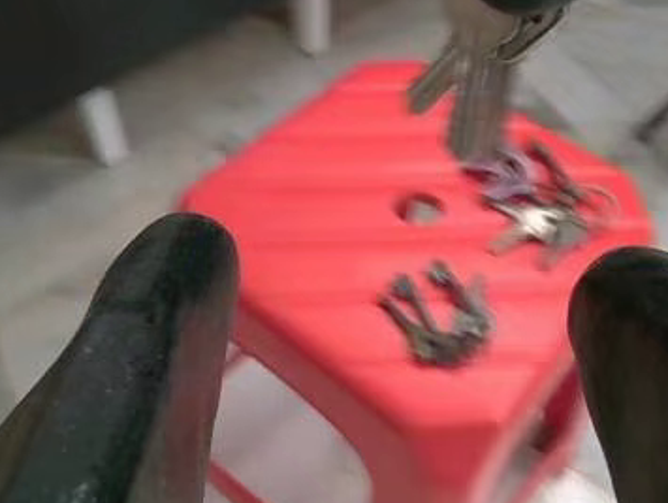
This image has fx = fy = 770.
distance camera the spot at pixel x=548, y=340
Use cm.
48.5 cm
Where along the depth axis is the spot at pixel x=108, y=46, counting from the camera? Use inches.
35.7 in
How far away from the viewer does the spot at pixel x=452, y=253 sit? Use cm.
52.9 cm
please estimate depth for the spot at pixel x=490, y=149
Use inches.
7.1 in
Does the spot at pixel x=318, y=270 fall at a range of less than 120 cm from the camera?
Yes
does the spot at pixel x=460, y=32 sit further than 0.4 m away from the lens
No
